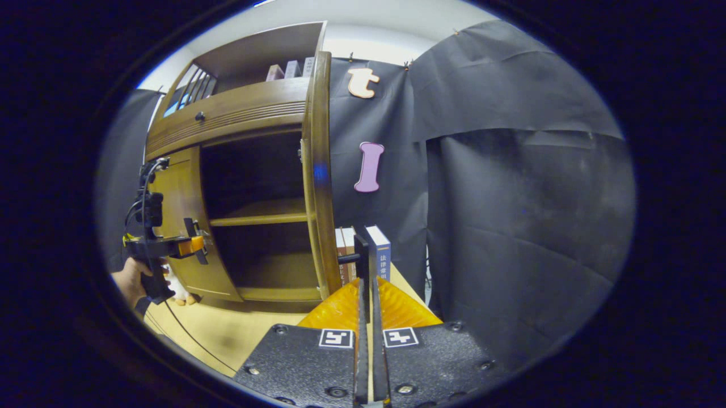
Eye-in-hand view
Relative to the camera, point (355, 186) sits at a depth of 103 centimeters.
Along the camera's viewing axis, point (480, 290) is 55 centimeters out.
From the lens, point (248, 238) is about 73 centimeters away.
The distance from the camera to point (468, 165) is 58 centimeters.
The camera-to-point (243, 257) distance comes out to 66 centimeters.
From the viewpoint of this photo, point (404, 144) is 101 centimeters away.
